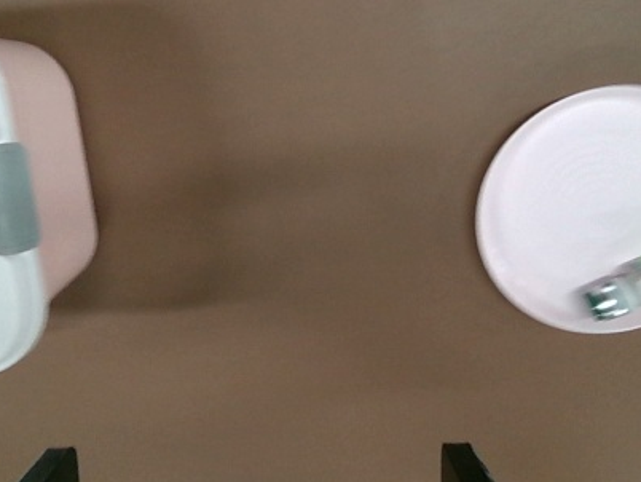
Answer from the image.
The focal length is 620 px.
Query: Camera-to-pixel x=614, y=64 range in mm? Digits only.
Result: 439
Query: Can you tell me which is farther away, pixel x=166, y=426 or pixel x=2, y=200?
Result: pixel x=166, y=426
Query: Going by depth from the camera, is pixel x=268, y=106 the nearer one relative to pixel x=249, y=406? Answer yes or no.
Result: yes
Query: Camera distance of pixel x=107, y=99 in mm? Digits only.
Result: 488
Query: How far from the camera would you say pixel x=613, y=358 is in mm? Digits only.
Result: 500
